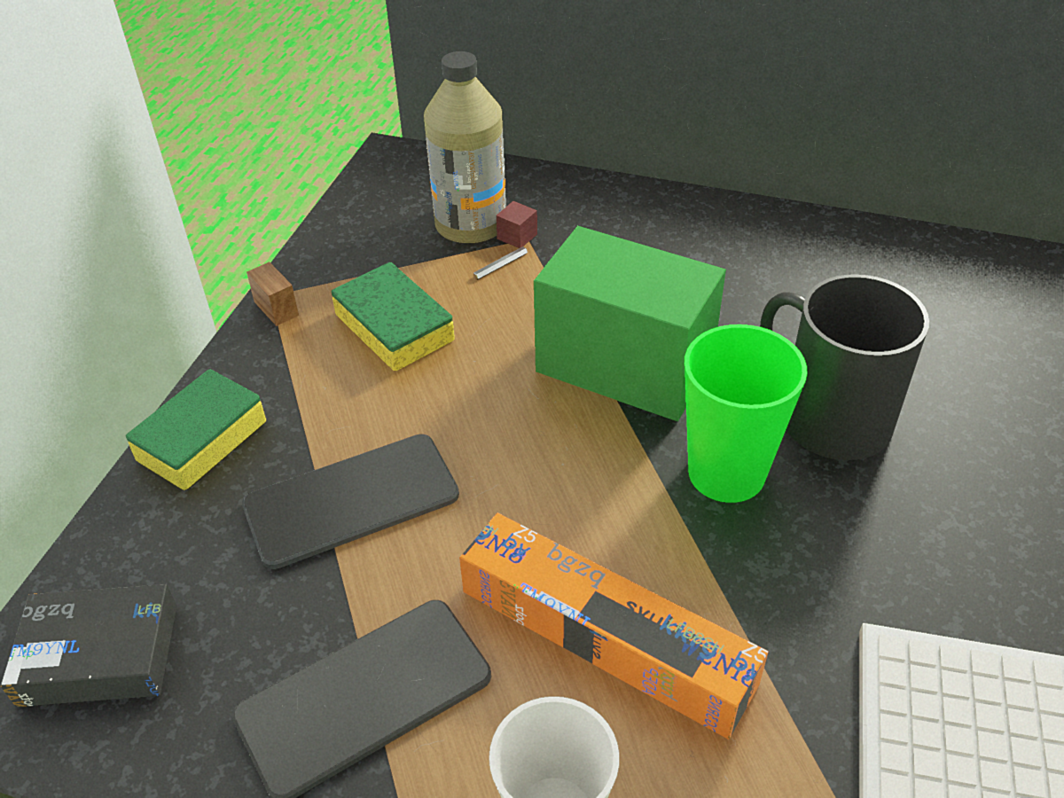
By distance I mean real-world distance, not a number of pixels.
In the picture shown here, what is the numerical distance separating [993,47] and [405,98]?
623mm

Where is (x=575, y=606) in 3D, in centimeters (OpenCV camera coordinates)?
(2.7, 13.2, 67.8)

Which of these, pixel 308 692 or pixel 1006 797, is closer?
pixel 1006 797

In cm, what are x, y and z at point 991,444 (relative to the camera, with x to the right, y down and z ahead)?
(35.6, 3.5, 82.3)

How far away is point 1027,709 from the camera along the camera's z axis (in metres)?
0.653

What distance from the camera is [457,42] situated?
45.51 inches

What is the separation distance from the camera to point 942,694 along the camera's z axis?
26.02 inches

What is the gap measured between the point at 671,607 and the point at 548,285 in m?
0.270

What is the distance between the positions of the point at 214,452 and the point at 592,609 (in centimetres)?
32.8

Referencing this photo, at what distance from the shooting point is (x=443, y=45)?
3.819ft

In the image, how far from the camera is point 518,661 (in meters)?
0.698

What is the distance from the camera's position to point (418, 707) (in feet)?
2.190

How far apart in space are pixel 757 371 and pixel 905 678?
233mm

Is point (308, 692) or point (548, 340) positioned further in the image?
point (548, 340)

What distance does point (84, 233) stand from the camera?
46.71 inches

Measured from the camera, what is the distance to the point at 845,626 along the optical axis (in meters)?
0.713

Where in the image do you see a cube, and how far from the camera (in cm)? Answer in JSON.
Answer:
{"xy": [517, 224], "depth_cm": 98.6}

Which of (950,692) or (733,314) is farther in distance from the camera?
(733,314)
